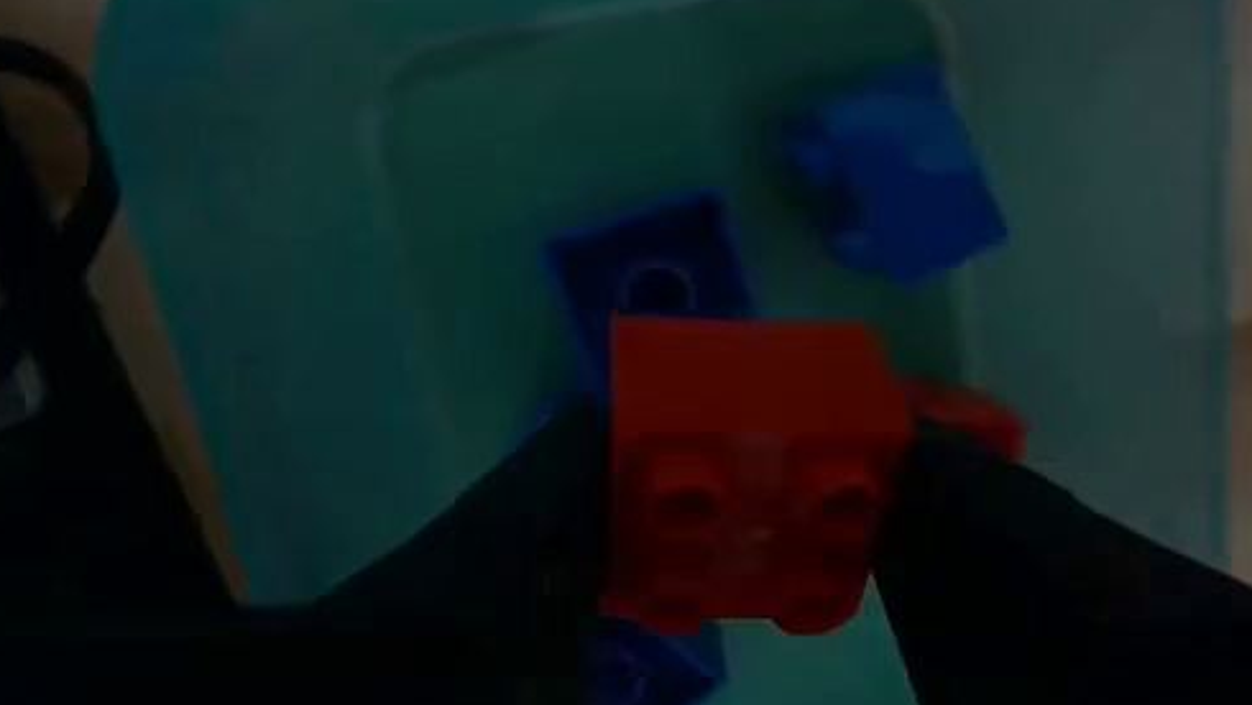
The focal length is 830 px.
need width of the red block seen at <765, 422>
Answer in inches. about 1.2 in
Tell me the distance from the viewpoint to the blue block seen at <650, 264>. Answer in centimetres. about 13.5 cm
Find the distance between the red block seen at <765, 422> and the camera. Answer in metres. about 0.084 m
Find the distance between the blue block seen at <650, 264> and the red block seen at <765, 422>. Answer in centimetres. about 5.6 cm
